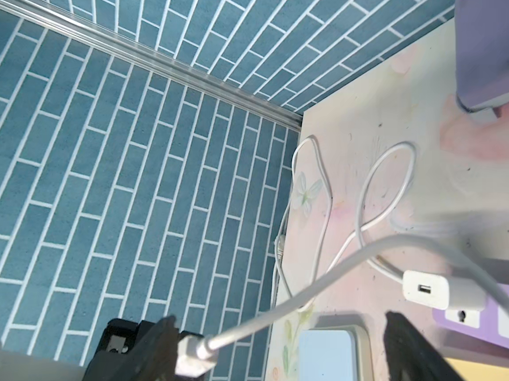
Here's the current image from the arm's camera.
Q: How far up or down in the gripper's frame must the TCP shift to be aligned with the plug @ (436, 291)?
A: Down by 5 inches.
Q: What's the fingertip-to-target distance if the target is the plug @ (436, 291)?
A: 9 inches.
